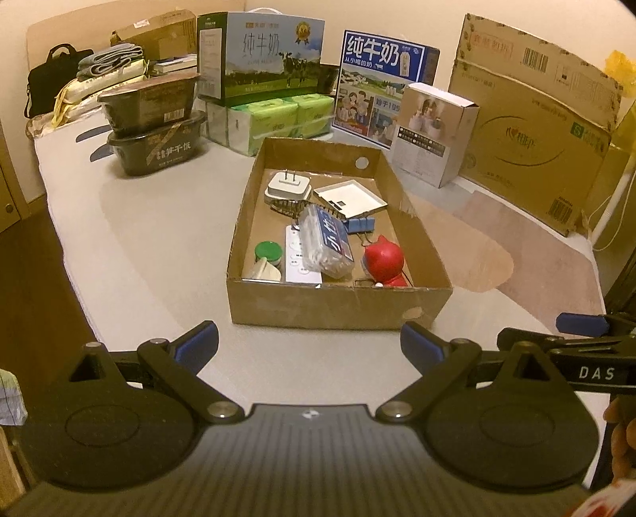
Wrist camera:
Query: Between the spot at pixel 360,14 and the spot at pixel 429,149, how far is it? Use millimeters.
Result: 1052 millimeters.
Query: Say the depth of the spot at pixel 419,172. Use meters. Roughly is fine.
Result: 0.57 meters.
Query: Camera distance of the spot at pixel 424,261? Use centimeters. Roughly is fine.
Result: 32 centimeters.
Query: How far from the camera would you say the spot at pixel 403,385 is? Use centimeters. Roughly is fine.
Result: 25 centimeters.
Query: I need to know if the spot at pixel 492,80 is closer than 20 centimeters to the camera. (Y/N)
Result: N.
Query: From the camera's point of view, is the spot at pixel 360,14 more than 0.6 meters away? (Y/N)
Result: Y.
